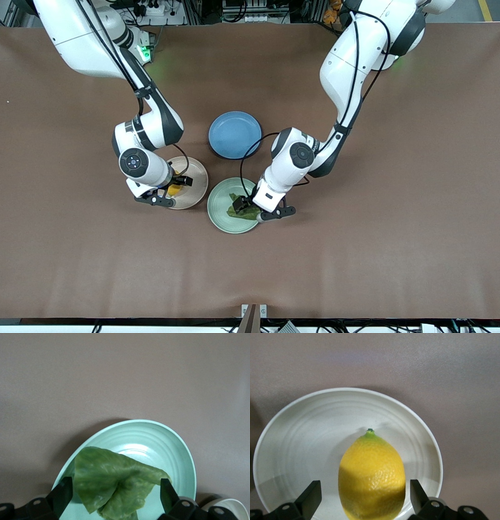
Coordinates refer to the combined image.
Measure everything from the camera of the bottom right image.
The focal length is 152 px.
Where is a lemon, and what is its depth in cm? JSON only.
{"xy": [372, 477], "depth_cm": 11.9}
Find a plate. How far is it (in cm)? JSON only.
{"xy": [308, 434], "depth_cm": 16.4}
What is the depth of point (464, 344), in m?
0.151
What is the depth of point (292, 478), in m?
0.174
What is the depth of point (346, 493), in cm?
12.4
